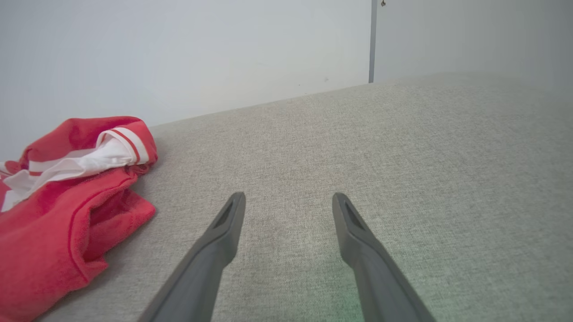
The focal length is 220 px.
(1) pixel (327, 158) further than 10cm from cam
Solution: yes
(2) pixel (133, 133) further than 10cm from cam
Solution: yes
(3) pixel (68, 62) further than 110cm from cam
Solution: no
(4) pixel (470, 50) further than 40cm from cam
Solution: yes
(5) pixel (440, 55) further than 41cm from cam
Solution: yes
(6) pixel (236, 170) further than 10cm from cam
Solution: yes
